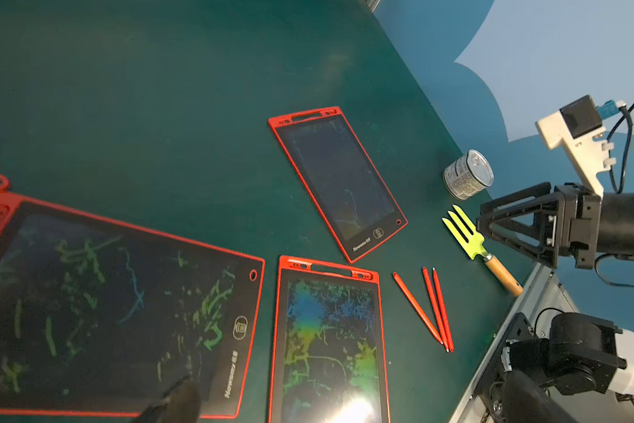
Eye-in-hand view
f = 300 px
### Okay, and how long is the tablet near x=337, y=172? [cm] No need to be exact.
about 22 centimetres

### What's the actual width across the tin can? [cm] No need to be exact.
about 9 centimetres

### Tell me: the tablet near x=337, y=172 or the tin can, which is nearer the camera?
the tablet

